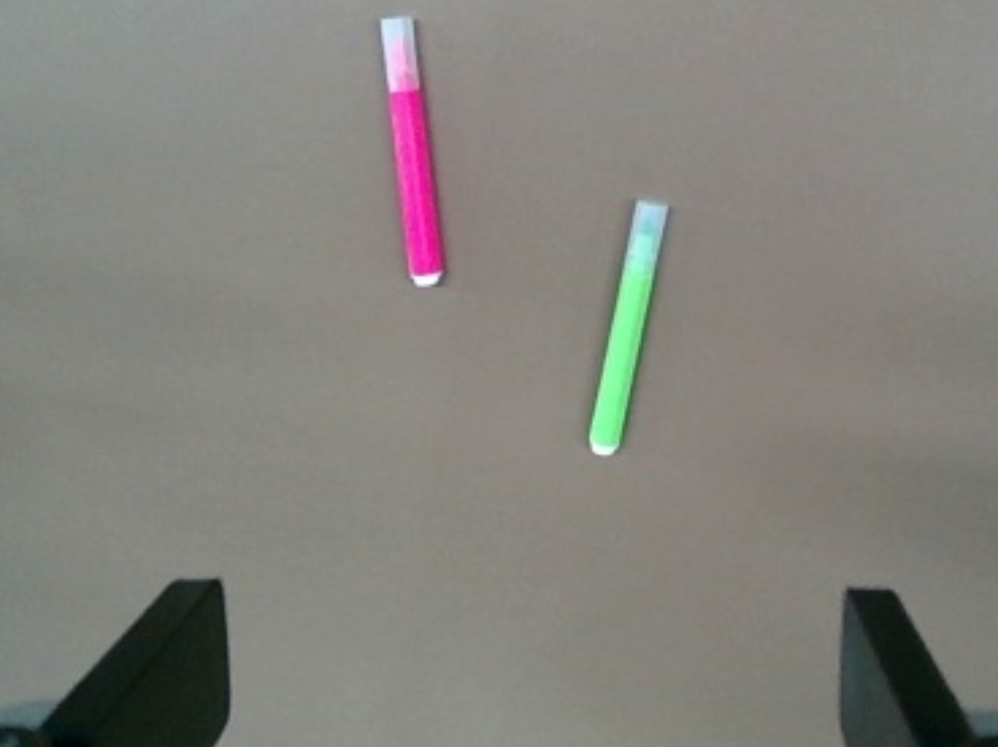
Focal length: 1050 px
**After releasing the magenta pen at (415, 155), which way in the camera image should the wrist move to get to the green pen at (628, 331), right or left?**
right

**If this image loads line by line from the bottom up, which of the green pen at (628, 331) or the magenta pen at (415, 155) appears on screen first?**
the green pen

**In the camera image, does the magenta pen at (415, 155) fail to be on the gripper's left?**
no

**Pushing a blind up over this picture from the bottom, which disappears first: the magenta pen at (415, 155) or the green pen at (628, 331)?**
the green pen

